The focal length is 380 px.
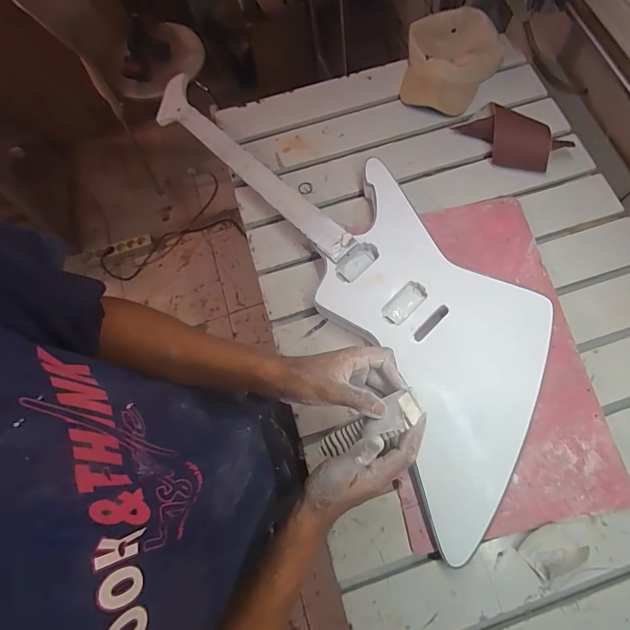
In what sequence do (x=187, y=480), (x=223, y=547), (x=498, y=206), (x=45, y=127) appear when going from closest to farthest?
(x=187, y=480), (x=223, y=547), (x=498, y=206), (x=45, y=127)

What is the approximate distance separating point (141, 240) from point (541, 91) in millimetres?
1531

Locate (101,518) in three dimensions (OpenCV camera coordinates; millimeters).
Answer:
(-126, 124, 247)

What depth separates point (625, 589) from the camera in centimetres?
46.3

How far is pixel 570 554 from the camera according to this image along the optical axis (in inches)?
19.15

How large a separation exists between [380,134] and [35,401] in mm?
745

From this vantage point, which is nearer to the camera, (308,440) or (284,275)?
(308,440)

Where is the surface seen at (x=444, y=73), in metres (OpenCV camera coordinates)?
(0.275, -0.501, 0.764)

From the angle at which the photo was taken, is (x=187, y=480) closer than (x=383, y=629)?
Yes

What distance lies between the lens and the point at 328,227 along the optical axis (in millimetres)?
653

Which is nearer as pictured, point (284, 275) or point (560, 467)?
point (560, 467)

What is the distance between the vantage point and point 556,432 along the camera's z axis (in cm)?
53.4

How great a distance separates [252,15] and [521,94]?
1267mm

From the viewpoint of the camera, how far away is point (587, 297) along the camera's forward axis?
603 mm

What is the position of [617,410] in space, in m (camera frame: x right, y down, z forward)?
(0.483, 0.152, 0.539)

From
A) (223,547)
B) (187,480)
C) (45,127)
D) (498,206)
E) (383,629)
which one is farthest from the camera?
(45,127)

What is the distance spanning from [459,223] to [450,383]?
311 millimetres

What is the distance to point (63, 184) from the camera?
1.866 metres

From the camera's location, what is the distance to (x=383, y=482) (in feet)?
1.233

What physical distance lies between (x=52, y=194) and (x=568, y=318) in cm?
208.9

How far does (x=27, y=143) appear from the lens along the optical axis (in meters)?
1.856

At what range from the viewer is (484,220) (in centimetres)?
67.0

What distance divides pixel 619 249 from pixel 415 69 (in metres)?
0.544
